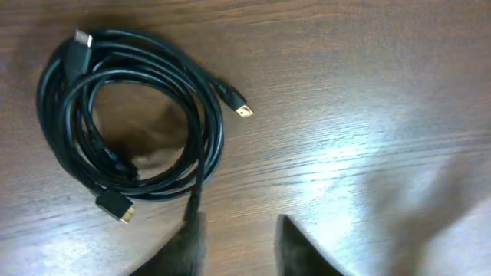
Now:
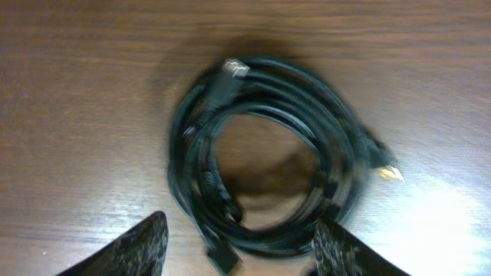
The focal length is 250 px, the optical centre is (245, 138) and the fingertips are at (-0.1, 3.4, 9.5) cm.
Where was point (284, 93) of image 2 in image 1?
[140, 58]
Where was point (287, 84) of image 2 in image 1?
[139, 50]
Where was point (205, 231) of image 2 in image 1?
[95, 186]
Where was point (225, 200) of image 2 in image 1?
[115, 161]
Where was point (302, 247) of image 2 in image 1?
[187, 184]
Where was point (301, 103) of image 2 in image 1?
[157, 65]
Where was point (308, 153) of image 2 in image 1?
[180, 107]
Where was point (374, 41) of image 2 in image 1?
[205, 6]
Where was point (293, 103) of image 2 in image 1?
[151, 66]
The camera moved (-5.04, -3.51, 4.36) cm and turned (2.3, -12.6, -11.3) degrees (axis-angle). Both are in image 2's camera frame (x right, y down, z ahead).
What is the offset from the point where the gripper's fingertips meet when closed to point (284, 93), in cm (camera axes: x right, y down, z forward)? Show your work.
In image 1: (140, 58)
Lens distortion: small
With the camera's turn undone = (140, 58) rotated by (-2.3, 12.6, 11.3) degrees = (216, 61)
Disparity in x = 216 - 284 = -68 px
Pixels from centre = 216 - 245 = -29 px
Depth = (focal length × move right - pixels from centre × move ahead) / disparity = (250 × (-5.04) - (-29) × 4.36) / (-68) = (-1260 - (-126.44)) / (-68) = -1133.56 / (-68) = 16.7 cm
Right of the camera = (x - centre x) × depth / focal length = (284 - 245) × 16.7 / 250 = 2.6 cm
Down from the camera = (y - centre y) × depth / focal length = (93 - 138) × 16.7 / 250 = -3.0 cm
From the fingertips = (right, down, depth) - fingertips = (2.6, -3.0, 16.7) - (-0.1, 3.4, 9.5) = (2.7, -6.4, 7.2) cm
If I closed now, would that point be between the fingertips? no
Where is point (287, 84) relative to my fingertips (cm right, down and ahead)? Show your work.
In image 1: (139, 50)
Lens distortion: small
With the camera's turn undone = (139, 50) rotated by (-2.3, 12.6, 11.3) degrees = (216, 53)
Disparity in x = 216 - 287 = -71 px
Pixels from centre = 216 - 245 = -29 px
Depth = (focal length × move right - pixels from centre × move ahead) / disparity = (250 × (-5.04) - (-29) × 4.36) / (-71) = (-1260 - (-126.44)) / (-71) = -1133.56 / (-71) = 16.0 cm
Right of the camera = (x - centre x) × depth / focal length = (287 - 245) × 16.0 / 250 = 2.7 cm
Down from the camera = (y - centre y) × depth / focal length = (84 - 138) × 16.0 / 250 = -3.5 cm
From the fingertips = (right, down, depth) - fingertips = (2.7, -3.5, 16.0) - (-0.1, 3.4, 9.5) = (2.8, -6.9, 6.5) cm
If I closed now, would that point be between the fingertips? no
